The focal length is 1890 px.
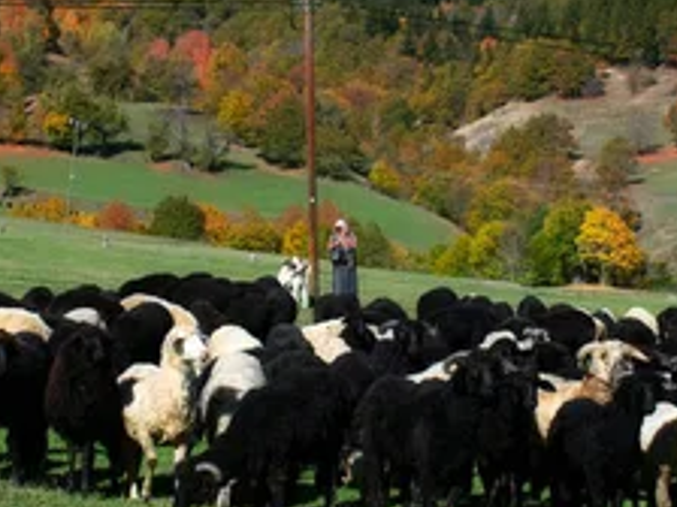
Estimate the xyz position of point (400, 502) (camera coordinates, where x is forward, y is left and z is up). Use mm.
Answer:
(21098, -684, -2752)

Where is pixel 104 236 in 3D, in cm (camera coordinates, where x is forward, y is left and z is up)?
(7237, 895, 64)

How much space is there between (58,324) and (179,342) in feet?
5.41

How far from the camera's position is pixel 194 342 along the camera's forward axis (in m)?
22.6

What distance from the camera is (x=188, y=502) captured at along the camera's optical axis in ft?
63.2

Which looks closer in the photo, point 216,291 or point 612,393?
point 612,393

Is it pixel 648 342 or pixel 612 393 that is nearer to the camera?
pixel 612 393

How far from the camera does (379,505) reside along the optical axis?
62.3 feet

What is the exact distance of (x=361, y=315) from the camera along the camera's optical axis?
30131mm

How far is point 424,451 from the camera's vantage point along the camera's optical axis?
18.5 metres

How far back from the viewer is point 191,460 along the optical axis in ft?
63.3

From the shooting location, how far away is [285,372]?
19.9 m

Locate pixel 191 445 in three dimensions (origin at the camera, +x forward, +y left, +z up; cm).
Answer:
(2024, 156, -204)

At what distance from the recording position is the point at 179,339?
22.8m

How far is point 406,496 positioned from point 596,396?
2.40 meters

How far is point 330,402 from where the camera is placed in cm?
1949

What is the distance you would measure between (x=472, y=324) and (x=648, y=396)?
10.3 metres

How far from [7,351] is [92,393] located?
3.63 feet

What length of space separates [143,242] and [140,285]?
118ft

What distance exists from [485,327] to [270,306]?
4.41 meters
